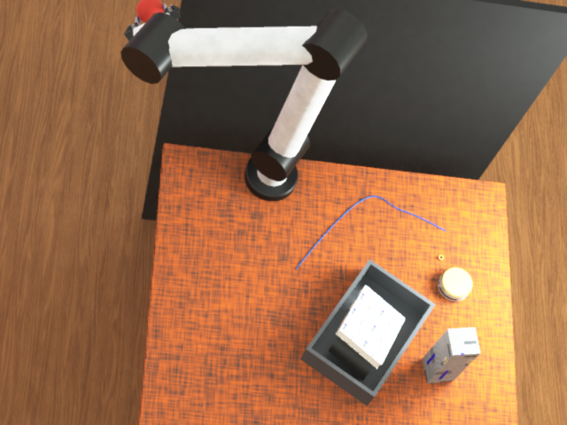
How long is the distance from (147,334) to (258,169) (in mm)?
500

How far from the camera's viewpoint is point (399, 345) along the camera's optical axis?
121.62 inches

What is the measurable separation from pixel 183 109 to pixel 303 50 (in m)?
0.79

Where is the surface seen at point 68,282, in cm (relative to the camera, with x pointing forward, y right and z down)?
(381.1, -66.6, 21.8)

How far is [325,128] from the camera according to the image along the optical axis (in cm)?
339.8

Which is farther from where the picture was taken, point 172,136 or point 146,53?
point 172,136

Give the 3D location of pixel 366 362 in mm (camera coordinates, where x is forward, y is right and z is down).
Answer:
(2968, 200, 363)

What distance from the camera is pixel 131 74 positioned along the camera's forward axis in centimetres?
417.7

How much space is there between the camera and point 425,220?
10.694ft

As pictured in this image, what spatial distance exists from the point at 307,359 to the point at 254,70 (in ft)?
2.45

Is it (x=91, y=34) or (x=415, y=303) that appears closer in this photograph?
(x=415, y=303)

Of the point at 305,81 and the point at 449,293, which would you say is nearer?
the point at 305,81

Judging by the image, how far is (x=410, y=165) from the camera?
3568 millimetres

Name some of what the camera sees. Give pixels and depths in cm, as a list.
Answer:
- box [451, 355]: 288.1 cm
- can [454, 284]: 315.7 cm

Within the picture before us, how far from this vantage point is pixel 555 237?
4.20m

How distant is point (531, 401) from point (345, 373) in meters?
1.18

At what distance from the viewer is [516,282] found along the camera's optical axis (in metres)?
4.10

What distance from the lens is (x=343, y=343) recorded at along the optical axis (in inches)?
117.54
